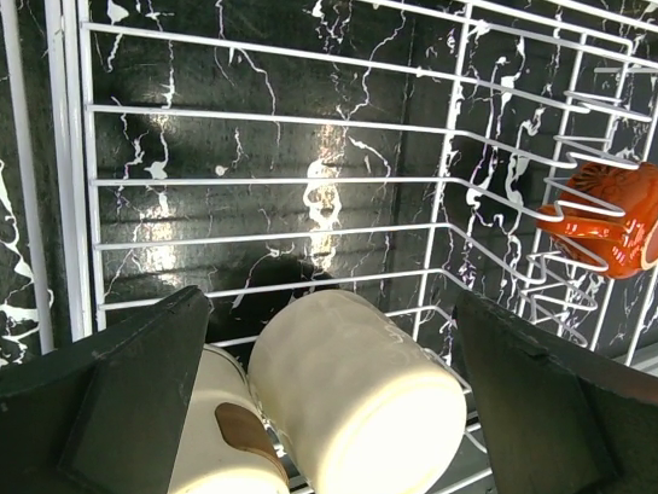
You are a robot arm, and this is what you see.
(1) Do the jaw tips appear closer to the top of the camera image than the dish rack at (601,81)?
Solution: no
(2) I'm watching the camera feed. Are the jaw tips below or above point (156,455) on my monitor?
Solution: above
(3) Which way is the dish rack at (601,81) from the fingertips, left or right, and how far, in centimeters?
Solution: right 21.4 cm
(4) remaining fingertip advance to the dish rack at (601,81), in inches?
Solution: 10.3 in
